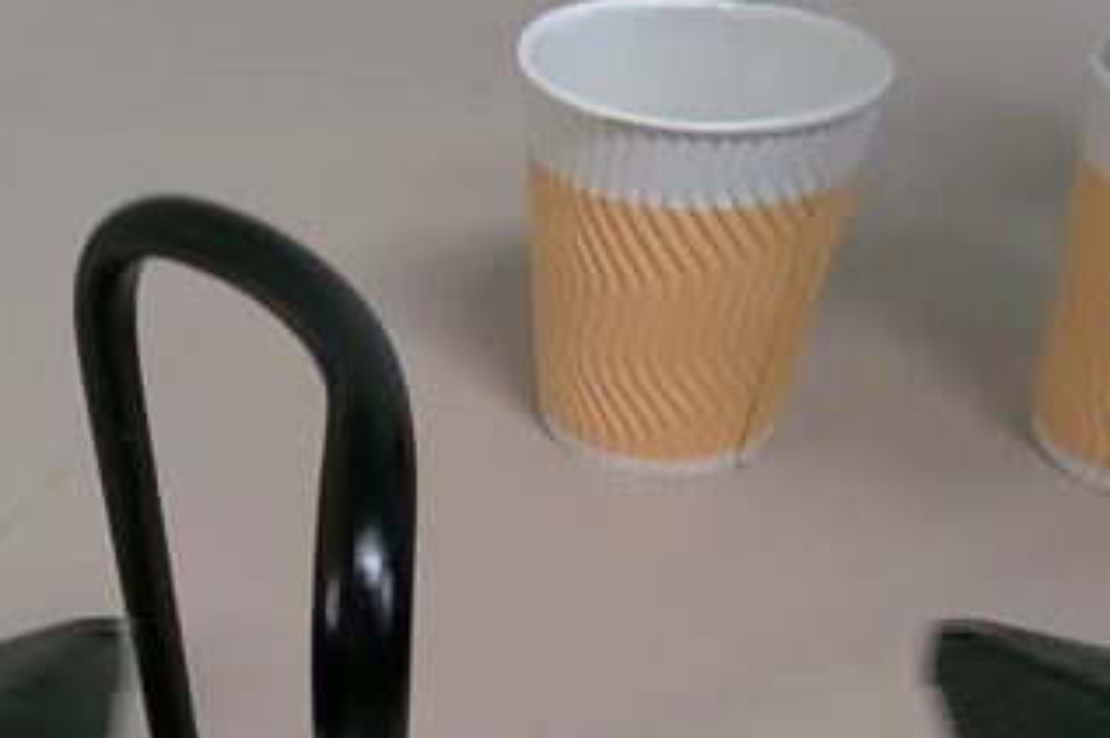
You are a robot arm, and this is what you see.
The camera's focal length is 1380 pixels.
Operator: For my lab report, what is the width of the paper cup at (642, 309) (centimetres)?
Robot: Approximately 6.0 cm
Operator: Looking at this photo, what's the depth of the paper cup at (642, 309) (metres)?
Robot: Approximately 0.275 m
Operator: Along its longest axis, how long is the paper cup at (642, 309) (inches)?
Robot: Approximately 4.0 in
